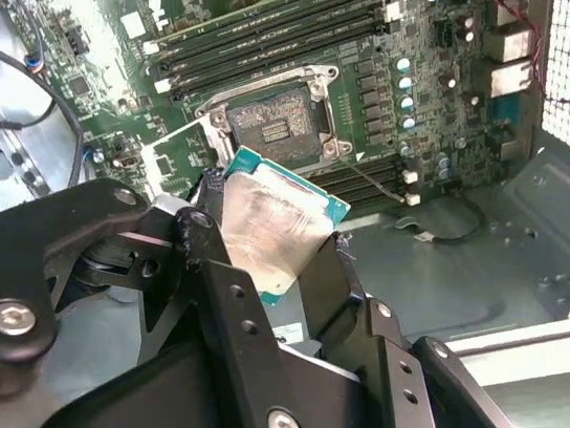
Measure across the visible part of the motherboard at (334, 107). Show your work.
Physical span ≈ 30.8 cm
Opposite edges: (73, 107), (518, 107)
Span in the image = 518 − 73 = 445 px
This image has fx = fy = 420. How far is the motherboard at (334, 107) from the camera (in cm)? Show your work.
Distance from the camera = focal length × physical span / span in the image = 420 × 30.8 / 445 = 29.1 cm
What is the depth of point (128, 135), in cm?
30.8
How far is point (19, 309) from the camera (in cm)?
6.2
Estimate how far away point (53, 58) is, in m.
0.277
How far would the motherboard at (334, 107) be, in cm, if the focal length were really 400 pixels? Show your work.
Distance from the camera = focal length × physical span / span in the image = 400 × 30.8 / 445 = 27.7 cm
